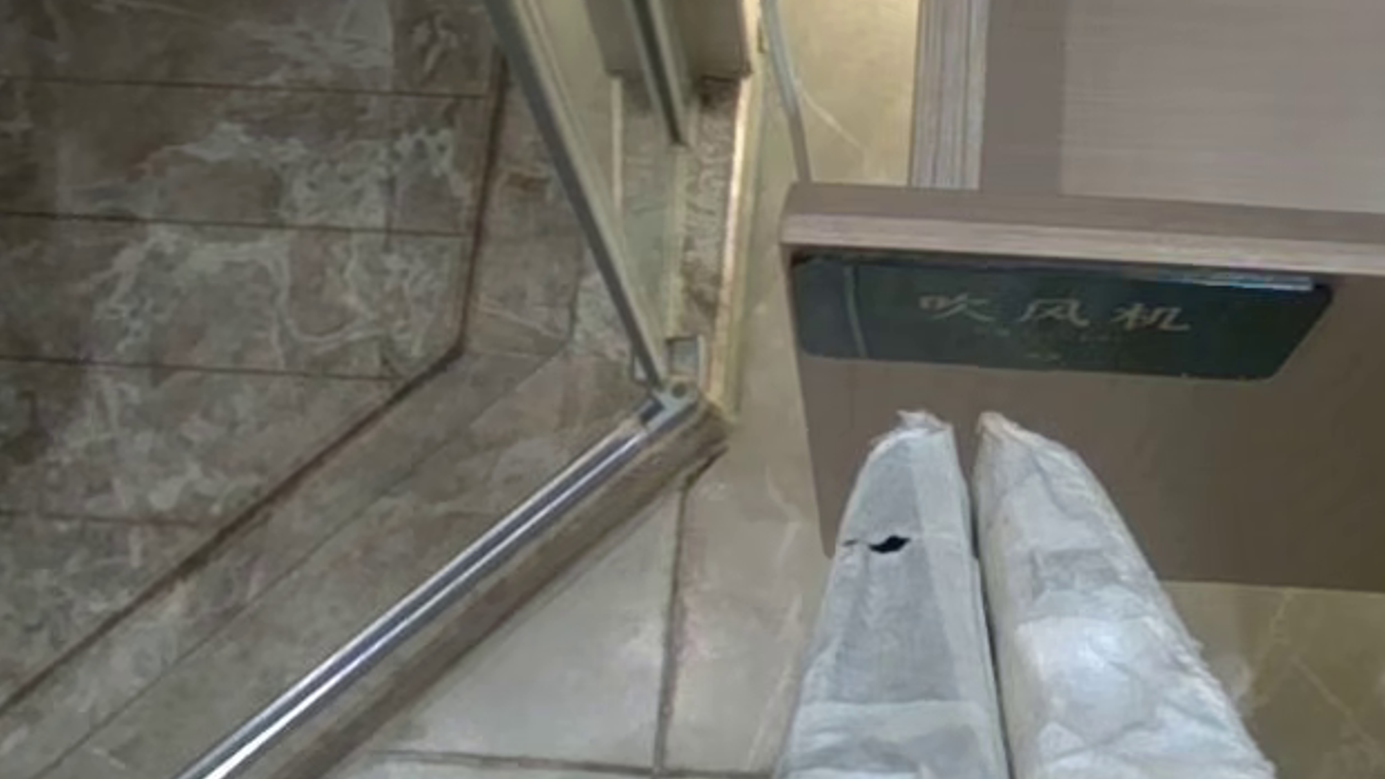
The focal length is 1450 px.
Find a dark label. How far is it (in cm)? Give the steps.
Location: (1059, 318)
Opposite edges: (791, 301), (1309, 331)
Apparent size = sqrt((1309 - 791)^2 + (331 - 301)^2) = 519 px
Physical size ≈ 9.1 cm
Distance from the camera = focal length * physical size / apparent size = 1450 * 9.1 / 519 = 25.4 cm
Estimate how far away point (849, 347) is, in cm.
26.3
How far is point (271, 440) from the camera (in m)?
0.63
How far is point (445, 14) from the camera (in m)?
0.69
